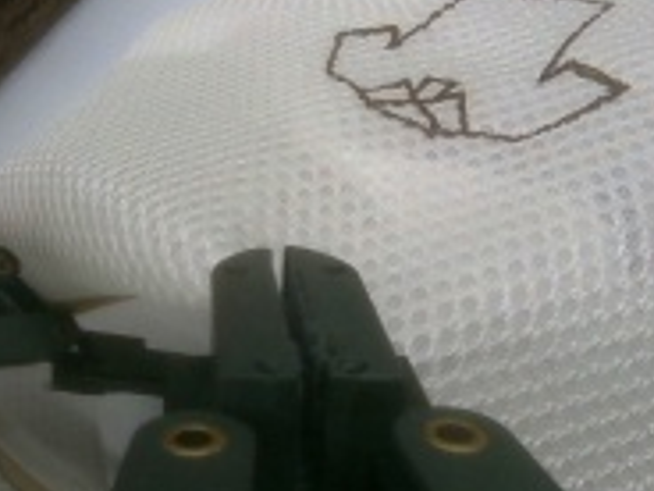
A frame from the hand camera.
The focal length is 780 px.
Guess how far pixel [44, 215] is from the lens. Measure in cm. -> 17.1
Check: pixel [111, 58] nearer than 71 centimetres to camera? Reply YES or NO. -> YES
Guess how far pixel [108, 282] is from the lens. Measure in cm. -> 16.5
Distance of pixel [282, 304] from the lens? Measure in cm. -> 9.7
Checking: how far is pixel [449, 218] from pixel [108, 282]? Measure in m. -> 0.073
